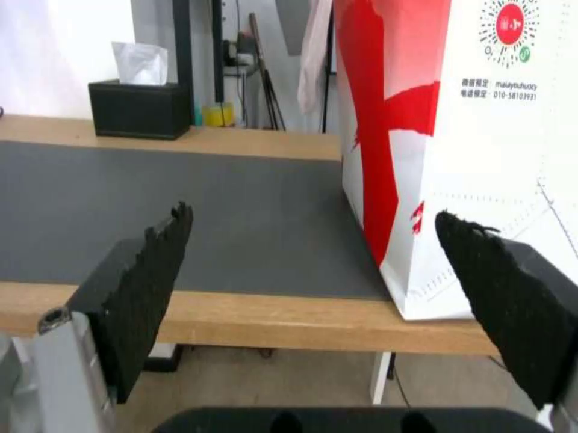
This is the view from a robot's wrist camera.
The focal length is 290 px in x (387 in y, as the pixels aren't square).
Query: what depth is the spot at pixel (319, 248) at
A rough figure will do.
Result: It's about 37 centimeters away.
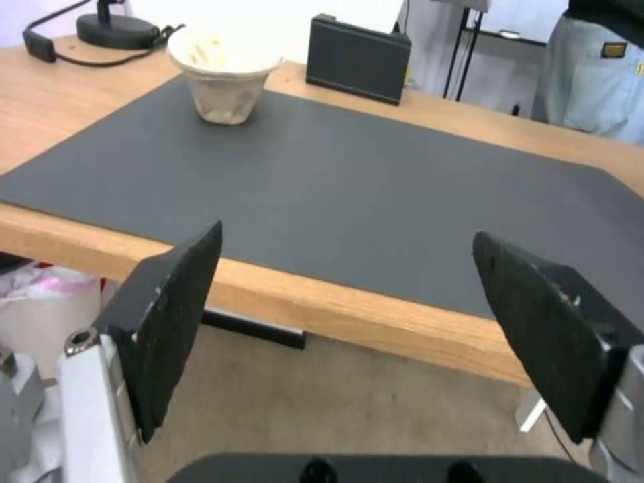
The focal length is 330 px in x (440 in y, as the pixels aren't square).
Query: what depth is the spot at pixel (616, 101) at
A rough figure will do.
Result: It's about 96 centimeters away.
